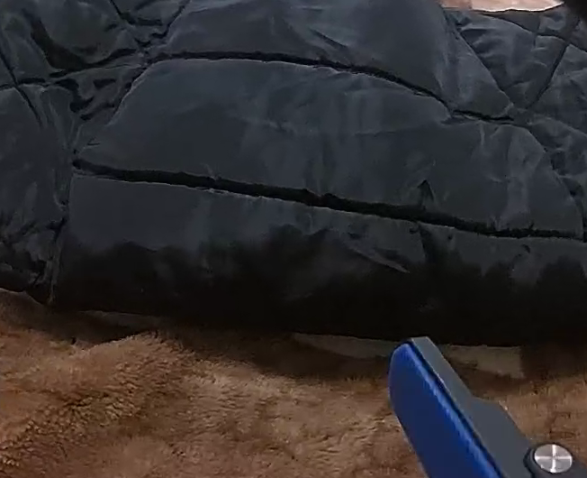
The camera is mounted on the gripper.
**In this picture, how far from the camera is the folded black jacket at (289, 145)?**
11.0 inches

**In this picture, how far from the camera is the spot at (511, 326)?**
11.3 inches

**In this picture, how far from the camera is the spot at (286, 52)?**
11.5 inches

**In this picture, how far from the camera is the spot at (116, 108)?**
11.5 inches

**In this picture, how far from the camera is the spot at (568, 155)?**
11.7 inches

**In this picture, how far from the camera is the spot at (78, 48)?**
11.7 inches

